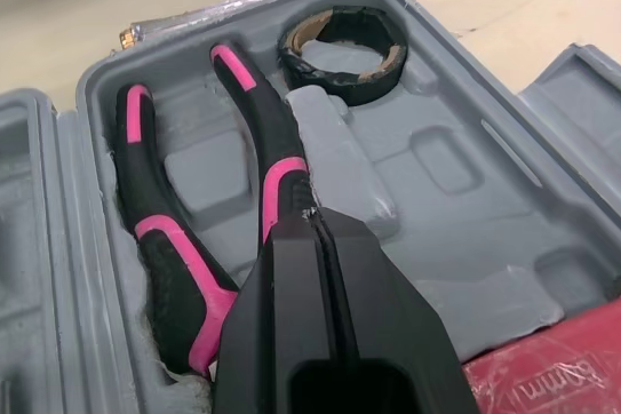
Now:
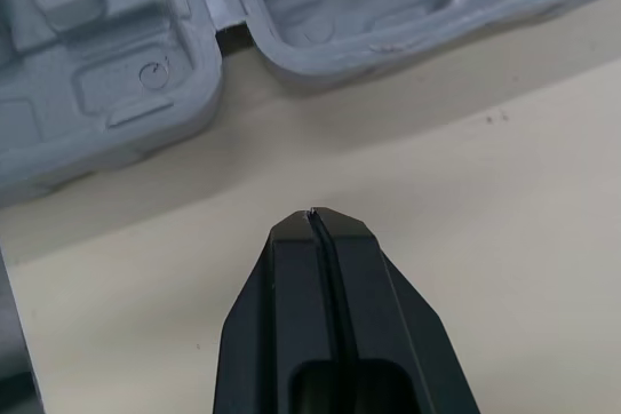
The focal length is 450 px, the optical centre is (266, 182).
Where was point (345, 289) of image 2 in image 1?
on the gripper
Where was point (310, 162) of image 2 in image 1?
out of view
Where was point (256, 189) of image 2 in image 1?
out of view
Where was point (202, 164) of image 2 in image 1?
out of view
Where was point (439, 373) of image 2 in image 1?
on the gripper
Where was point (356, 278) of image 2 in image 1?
on the gripper
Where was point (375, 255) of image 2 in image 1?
on the gripper
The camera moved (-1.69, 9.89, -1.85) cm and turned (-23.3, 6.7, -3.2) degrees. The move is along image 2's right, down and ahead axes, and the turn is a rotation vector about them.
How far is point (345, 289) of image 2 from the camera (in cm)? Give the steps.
Match in image 1: it moves with the camera, so can't triangulate
Estimated depth ≈ 6.5 cm
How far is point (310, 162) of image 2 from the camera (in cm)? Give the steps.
Match in image 1: out of view, so can't triangulate
Estimated depth ≈ 12.6 cm
